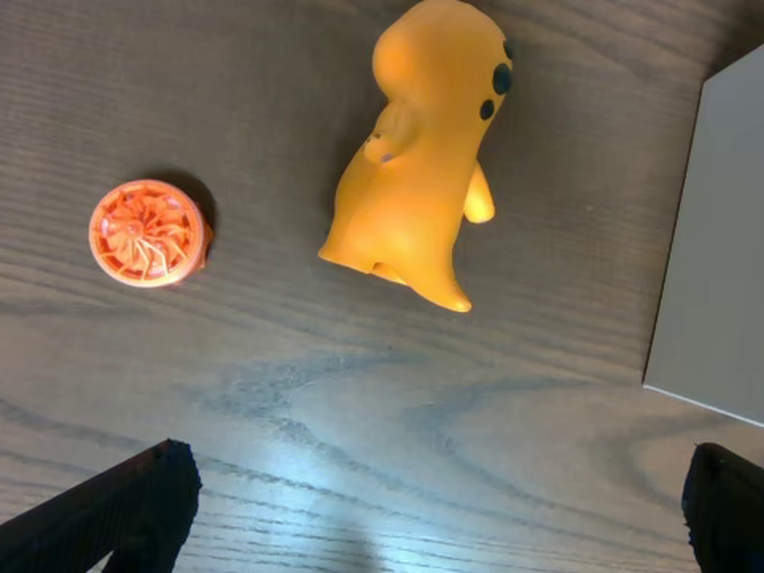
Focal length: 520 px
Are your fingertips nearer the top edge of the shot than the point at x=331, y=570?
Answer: yes
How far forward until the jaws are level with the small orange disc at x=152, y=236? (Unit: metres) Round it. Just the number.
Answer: 0.16
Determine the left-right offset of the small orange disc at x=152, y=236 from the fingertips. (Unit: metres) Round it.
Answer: left 0.13
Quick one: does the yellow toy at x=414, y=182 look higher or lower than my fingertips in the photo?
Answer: higher
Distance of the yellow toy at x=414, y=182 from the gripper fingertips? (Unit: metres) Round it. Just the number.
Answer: 0.15
